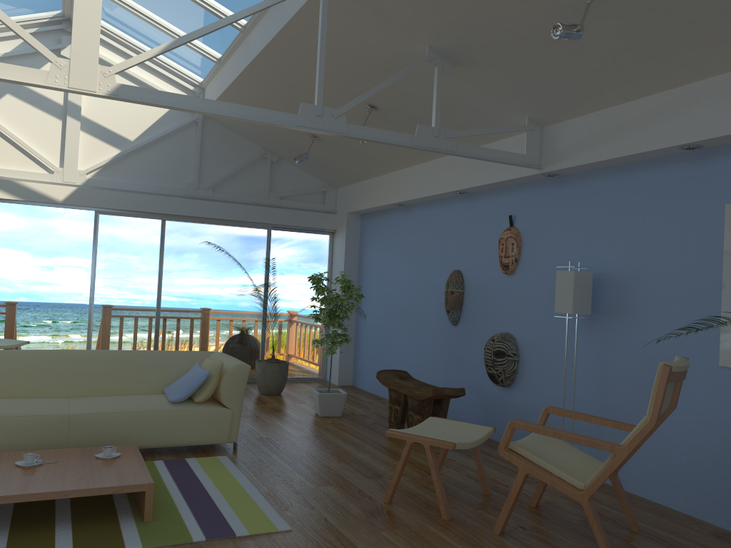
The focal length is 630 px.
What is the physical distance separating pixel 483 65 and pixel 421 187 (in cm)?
216

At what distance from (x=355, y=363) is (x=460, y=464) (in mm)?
3503

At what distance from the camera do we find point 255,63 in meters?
5.74

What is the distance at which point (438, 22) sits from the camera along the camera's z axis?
4093 mm

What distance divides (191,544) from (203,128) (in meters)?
5.69

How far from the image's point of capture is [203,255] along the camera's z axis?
765 cm

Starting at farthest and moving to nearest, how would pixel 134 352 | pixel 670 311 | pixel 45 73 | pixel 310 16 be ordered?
pixel 134 352 > pixel 310 16 > pixel 670 311 > pixel 45 73

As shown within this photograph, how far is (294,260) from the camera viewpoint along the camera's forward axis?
323 inches

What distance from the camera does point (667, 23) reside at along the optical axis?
3.33 m

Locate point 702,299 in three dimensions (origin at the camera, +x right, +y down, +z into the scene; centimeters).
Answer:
(201, 15, 378)

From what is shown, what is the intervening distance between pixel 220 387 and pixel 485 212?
2795mm

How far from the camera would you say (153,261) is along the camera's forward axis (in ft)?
24.3

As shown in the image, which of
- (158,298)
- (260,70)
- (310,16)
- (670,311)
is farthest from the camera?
(158,298)

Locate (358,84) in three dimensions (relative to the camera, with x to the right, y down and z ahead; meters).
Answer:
(-0.06, -1.60, 5.35)

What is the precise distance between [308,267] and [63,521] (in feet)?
17.6

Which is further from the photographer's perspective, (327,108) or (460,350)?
(460,350)

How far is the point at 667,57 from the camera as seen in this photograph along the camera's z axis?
3.57m

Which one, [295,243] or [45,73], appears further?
[295,243]

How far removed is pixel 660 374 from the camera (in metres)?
2.91

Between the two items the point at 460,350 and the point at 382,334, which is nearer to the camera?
the point at 460,350

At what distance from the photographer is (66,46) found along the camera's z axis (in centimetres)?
695

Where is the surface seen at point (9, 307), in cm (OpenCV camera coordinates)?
(-477, 44, 848)

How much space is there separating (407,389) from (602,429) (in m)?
1.60
